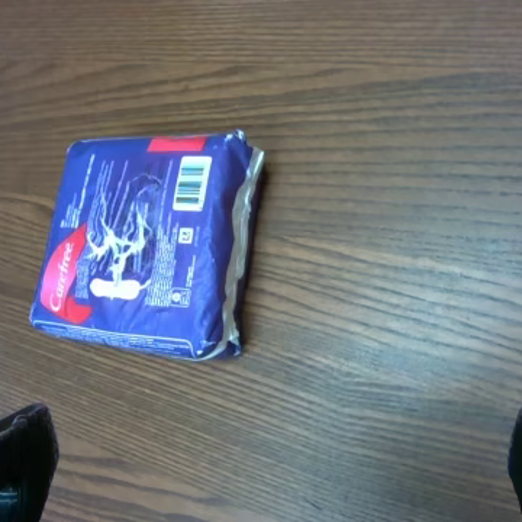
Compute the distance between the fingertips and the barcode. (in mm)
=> 199 mm
